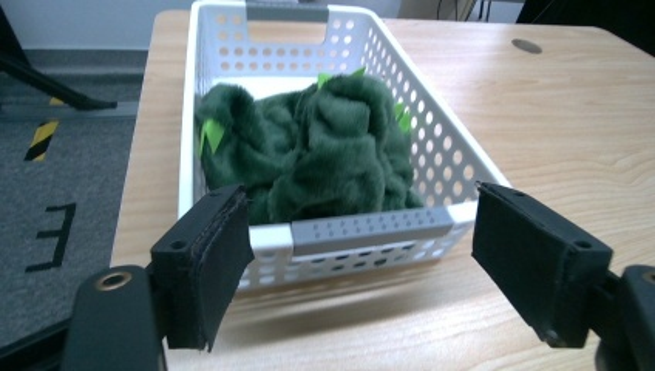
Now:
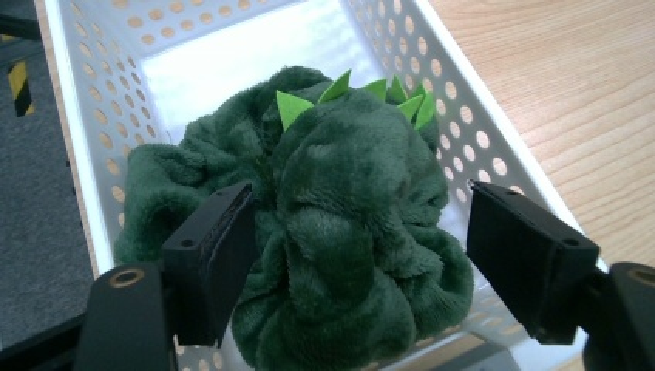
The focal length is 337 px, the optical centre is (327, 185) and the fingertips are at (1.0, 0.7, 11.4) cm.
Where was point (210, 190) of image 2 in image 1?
[247, 138]
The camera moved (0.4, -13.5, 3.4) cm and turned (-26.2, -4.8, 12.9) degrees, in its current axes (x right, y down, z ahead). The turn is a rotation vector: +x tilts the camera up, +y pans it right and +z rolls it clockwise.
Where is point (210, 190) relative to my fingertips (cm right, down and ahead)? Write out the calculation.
Same point in image 1: (247, 138)
Lens distortion: small
Without the rotation = (247, 138) rotated by (26.2, 4.8, -12.9) degrees = (236, -18)
Disparity in y = -18 - 190 = -208 px
Pixels from centre = -18 - 185 = -203 px
Depth = (focal length · move down - pixels from centre · move ahead) / disparity = (337 · (-13.5) - (-203) · 3.4) / (-208) = (-4549.5 - (-690.2)) / (-208) = -3859.3 / (-208) = 18.6 cm
Right of the camera = (x - centre x) · depth / focal length = (210 - 327) · 18.6 / 337 = -6.5 cm
Down from the camera = (y - centre y) · depth / focal length = (190 - 185) · 18.6 / 337 = 0.3 cm
From the fingertips = (right, down, depth) - fingertips = (-6.5, 0.3, 18.6) - (1.0, 0.7, 11.4) = (-7.5, -0.4, 7.2) cm
Between the fingers? no
